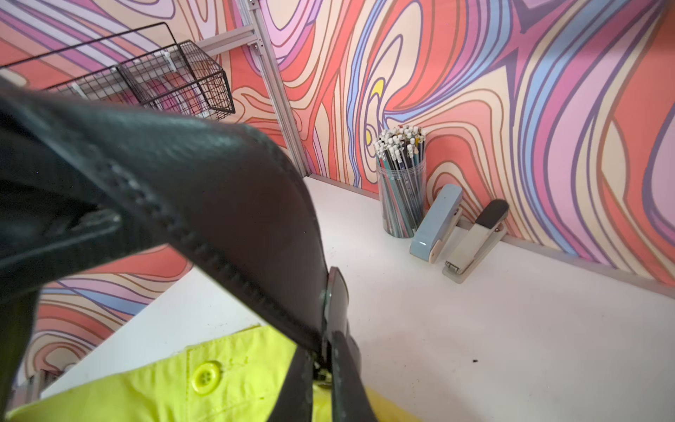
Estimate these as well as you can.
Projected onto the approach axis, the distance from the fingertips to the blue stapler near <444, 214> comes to 31.6cm.
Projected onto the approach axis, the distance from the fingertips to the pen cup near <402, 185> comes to 32.2cm.
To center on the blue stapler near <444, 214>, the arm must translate right.
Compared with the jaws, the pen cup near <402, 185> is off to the right.
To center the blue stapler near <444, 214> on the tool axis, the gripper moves 21.0cm to the right and 10.8cm down.
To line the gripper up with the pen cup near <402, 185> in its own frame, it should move 12.8cm to the right and 5.8cm down.
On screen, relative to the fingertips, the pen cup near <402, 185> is higher.
